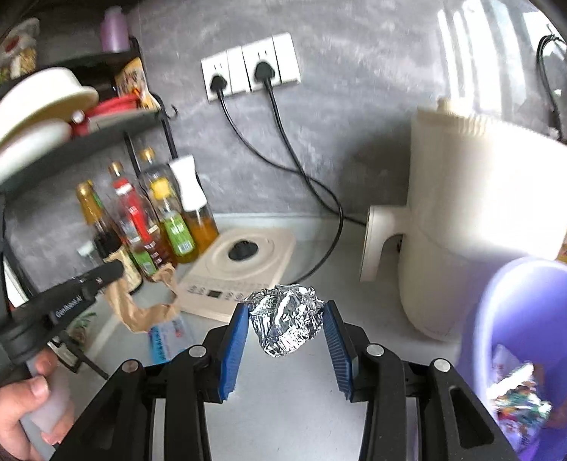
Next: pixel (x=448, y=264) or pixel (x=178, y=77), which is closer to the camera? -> pixel (x=448, y=264)
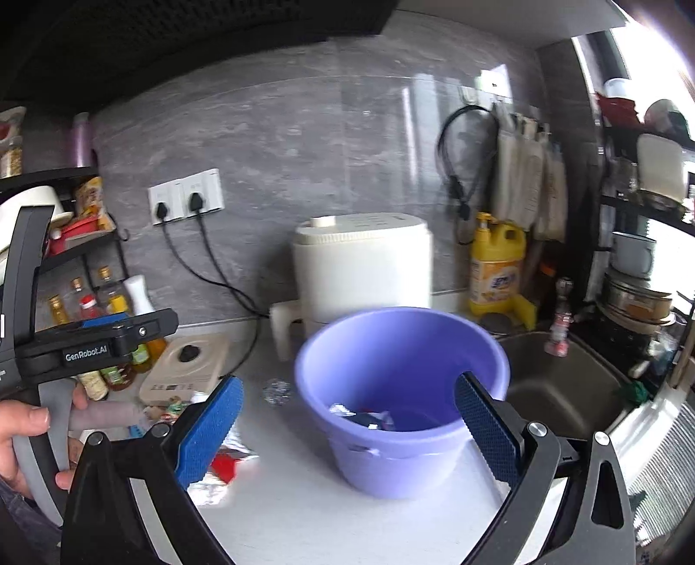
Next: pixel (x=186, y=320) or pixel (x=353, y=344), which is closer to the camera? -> pixel (x=353, y=344)
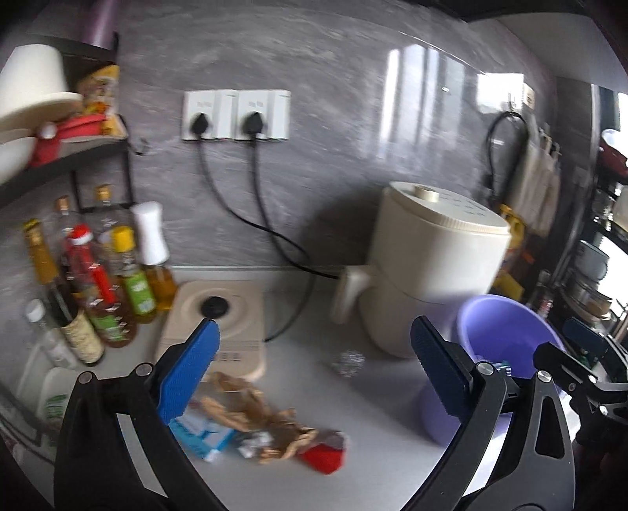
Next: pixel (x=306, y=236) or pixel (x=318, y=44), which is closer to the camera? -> pixel (x=318, y=44)
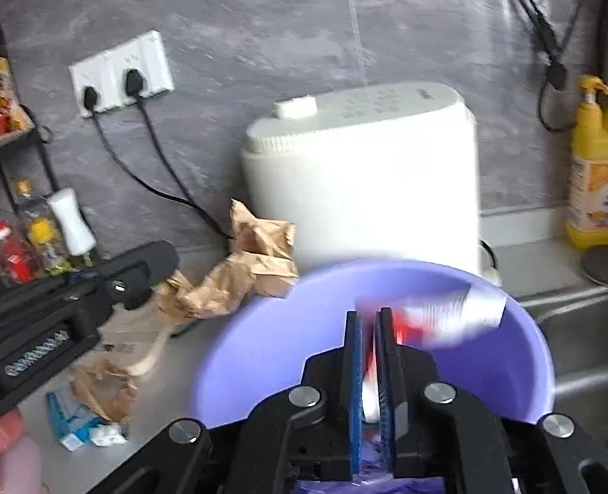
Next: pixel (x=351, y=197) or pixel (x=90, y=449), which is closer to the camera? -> pixel (x=351, y=197)
